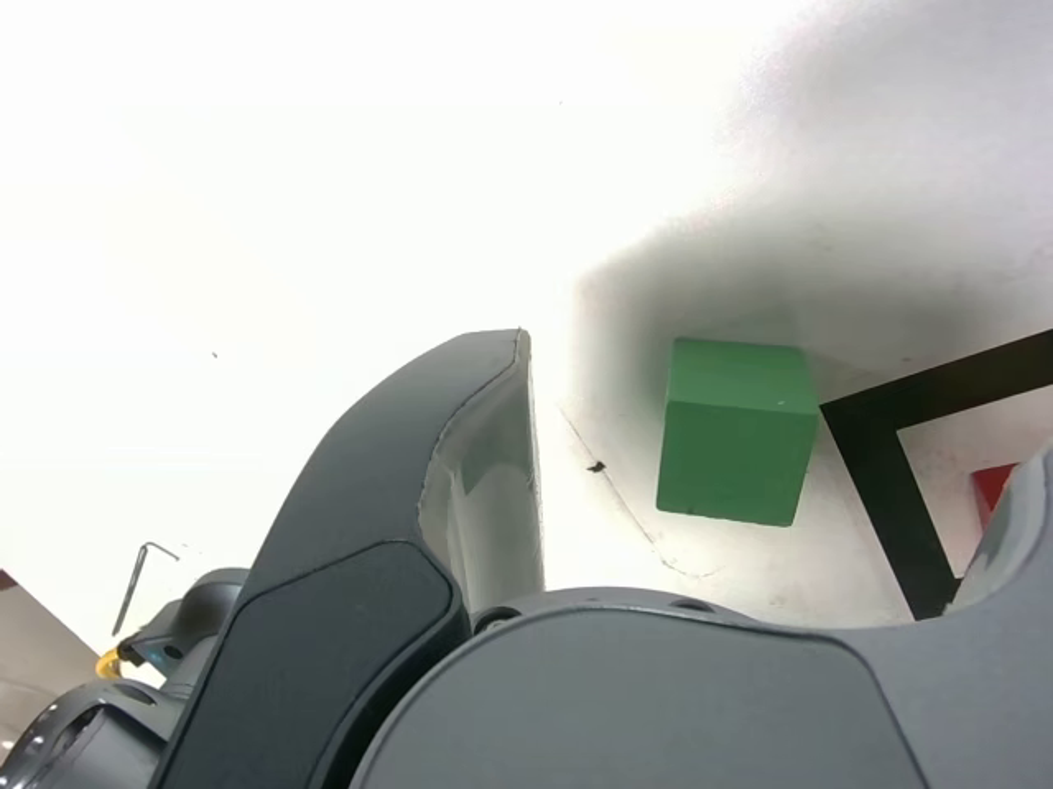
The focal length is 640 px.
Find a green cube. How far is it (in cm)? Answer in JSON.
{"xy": [741, 401], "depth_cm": 17.4}
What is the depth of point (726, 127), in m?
0.173
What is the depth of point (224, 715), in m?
0.060
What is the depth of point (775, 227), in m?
0.184
